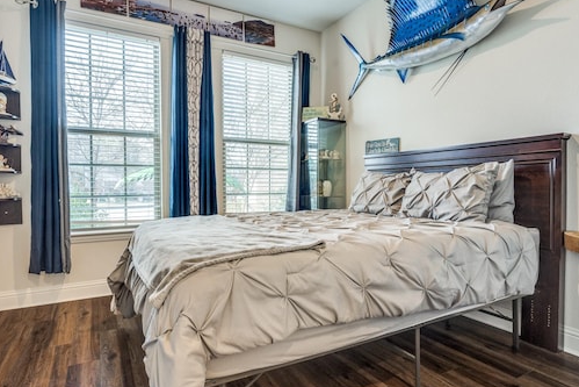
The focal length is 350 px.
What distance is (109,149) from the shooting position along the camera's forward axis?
331cm

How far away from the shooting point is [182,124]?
11.2ft

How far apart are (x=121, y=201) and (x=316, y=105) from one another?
256 centimetres

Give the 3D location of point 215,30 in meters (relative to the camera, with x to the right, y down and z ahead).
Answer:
(-0.80, -1.76, 3.69)

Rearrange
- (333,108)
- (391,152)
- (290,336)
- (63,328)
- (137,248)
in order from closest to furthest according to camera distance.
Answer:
(290,336)
(137,248)
(63,328)
(391,152)
(333,108)

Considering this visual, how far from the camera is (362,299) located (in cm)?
141

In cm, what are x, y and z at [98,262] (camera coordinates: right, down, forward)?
(-178, 63, 323)

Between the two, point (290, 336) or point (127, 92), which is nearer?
point (290, 336)

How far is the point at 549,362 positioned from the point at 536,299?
0.36 m

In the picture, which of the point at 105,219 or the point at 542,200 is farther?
the point at 105,219

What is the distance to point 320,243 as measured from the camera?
1.44m

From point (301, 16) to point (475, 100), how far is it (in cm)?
229

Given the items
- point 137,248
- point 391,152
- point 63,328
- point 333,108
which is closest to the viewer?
point 137,248

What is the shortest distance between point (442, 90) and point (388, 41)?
846mm

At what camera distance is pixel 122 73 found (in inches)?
130

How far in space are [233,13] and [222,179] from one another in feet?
6.08

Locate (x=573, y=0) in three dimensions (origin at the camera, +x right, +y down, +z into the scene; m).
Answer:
(1.70, -1.15, 2.03)

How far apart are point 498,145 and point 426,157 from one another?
23.5 inches

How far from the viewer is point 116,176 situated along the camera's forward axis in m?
3.35

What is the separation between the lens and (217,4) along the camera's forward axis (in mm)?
3643

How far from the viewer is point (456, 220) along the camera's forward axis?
2.19 meters

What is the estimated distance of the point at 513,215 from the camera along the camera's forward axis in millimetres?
2251
